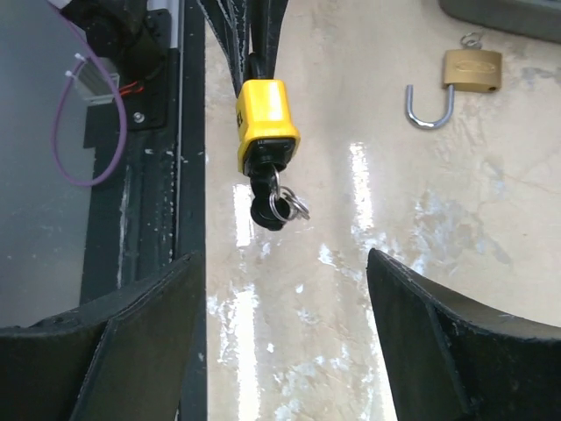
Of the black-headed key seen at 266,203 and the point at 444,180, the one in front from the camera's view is the black-headed key seen at 266,203.
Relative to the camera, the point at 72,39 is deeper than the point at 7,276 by 9.9 cm.
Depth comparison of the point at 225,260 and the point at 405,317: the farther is the point at 225,260.
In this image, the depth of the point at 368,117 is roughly 43.4 cm.
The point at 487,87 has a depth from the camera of 41.6 cm.
